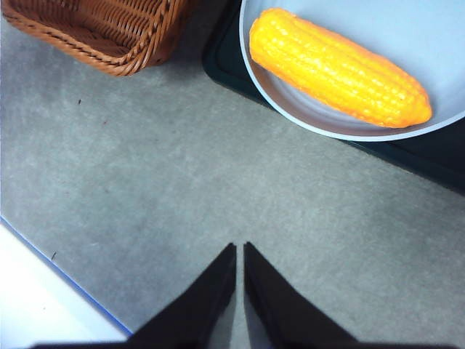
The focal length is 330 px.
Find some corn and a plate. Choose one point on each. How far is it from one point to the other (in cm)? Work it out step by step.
Corn: at (341, 67), depth ≈ 21.2 cm
Plate: at (290, 109), depth ≈ 24.3 cm
Gap across the image ≈ 3.4 cm
Depth gap = 24.3 - 21.2 = 3.1 cm
Distance = √(gap across the image² + depth gap²) = √(3.4² + 3.1²) = 4.6 cm
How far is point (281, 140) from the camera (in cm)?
26.3
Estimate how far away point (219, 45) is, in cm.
29.0
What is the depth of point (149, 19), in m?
0.31
